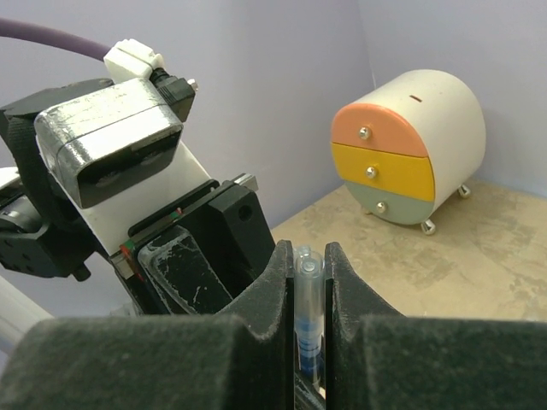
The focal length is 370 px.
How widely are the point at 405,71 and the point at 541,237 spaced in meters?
0.454

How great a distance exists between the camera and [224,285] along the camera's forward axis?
0.601 ft

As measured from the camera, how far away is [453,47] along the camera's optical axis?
66.4 cm

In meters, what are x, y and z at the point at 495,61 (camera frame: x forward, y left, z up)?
(0.603, -0.385, 0.252)

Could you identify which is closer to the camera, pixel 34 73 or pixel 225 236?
pixel 225 236

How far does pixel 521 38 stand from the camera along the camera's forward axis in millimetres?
545

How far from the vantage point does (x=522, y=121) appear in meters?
0.606

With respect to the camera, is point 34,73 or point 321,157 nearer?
point 34,73

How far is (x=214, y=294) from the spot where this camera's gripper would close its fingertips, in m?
0.050

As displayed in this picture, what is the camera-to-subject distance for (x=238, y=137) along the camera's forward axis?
0.802 m

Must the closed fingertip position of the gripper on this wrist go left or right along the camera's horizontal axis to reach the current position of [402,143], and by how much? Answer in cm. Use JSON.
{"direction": "right", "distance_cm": 18.6}

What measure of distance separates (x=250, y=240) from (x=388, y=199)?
0.527 metres

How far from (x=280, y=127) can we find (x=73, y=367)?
2.710 feet

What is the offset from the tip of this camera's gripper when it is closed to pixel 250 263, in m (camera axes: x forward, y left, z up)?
(0.029, 0.026, -0.010)

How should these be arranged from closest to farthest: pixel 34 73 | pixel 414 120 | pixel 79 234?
1. pixel 79 234
2. pixel 414 120
3. pixel 34 73

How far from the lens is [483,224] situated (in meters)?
0.620

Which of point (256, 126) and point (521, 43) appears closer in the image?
point (521, 43)

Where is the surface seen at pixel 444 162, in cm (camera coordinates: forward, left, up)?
(55.8, -27.0, 6.7)

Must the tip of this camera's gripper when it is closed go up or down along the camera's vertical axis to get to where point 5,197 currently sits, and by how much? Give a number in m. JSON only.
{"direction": "up", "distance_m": 0.023}

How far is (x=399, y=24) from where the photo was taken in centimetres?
75.1

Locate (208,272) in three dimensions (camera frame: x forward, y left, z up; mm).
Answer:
(166, 28, -30)

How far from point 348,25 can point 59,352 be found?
0.922 metres

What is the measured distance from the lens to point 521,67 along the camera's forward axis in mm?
566

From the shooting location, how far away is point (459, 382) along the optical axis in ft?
0.096

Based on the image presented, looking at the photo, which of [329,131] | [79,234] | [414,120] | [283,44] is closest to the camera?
[79,234]

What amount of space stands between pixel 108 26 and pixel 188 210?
60.4 cm

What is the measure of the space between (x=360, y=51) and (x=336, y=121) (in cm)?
31.4
